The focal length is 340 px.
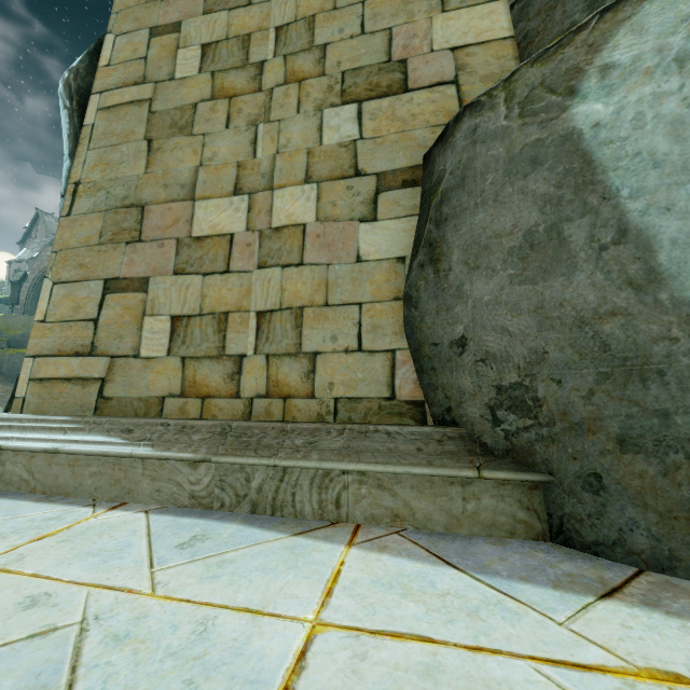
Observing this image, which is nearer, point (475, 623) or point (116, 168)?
point (475, 623)

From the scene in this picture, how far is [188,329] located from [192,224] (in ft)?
2.90

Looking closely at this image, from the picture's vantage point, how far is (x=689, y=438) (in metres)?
1.33

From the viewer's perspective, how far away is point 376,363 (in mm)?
2275

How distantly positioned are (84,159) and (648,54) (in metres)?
4.19

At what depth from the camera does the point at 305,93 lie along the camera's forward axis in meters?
2.81

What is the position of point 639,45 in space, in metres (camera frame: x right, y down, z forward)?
(1.27, -1.29, 1.49)

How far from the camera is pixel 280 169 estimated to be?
2729mm

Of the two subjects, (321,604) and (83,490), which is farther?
(83,490)

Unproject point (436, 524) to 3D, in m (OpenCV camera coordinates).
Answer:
(0.47, 0.93, 1.78)

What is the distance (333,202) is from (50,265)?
265cm

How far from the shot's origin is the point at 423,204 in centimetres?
235

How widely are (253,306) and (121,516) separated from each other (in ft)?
4.99

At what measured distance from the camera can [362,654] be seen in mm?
981

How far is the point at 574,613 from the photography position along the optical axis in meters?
1.15

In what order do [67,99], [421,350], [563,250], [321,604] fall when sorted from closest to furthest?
[321,604], [563,250], [421,350], [67,99]

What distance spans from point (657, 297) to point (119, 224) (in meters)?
3.70

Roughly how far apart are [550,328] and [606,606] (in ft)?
3.55

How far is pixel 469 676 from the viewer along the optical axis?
91 cm

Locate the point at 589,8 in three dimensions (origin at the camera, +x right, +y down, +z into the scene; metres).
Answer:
(1.86, -2.56, 2.62)

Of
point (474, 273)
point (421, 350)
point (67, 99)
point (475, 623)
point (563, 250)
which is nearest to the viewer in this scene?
point (475, 623)

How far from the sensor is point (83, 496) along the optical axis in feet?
7.50

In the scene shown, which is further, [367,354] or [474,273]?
[367,354]
